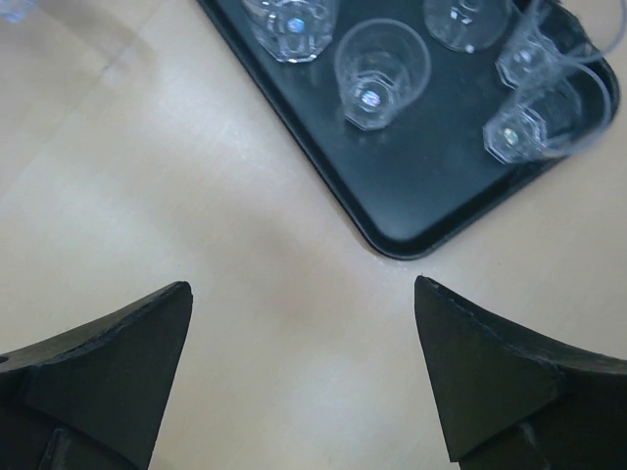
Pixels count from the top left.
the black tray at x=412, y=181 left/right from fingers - right: 8.8 cm
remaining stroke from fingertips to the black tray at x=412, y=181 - 16.5 cm
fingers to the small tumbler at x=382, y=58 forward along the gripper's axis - 24.8 cm
